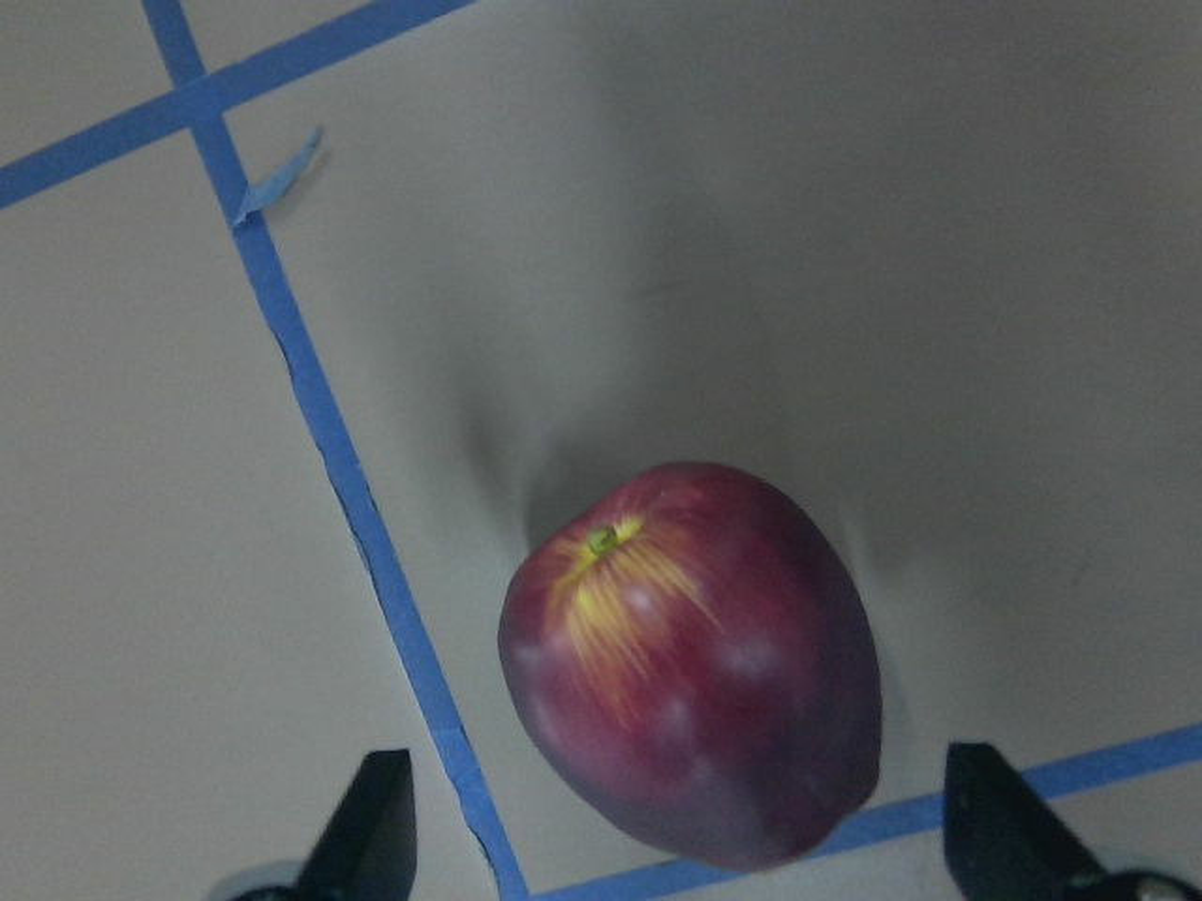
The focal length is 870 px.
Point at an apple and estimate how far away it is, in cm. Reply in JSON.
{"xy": [699, 661], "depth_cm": 16.5}
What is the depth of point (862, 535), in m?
0.218
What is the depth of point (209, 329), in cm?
22.6
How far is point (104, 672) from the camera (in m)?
0.244
